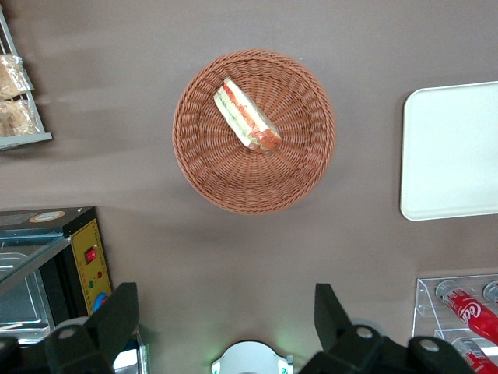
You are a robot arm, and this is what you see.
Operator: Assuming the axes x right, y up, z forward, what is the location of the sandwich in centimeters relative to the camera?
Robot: [-0.5, 11.9, 48.2]
